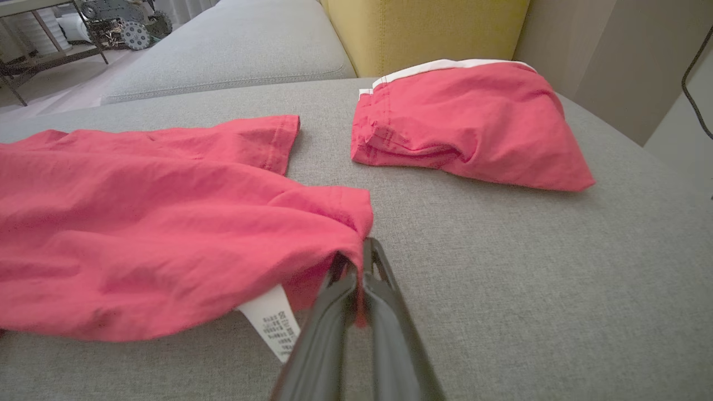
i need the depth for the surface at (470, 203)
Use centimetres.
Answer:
Approximately 21.1 centimetres
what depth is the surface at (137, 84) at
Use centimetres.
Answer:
Approximately 53.8 centimetres
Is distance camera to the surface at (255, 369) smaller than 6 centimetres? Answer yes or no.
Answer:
No
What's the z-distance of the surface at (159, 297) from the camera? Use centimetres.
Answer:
Approximately 12.2 centimetres
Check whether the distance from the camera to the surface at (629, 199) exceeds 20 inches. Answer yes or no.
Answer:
No
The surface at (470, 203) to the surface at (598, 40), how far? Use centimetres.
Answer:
Approximately 42.3 centimetres
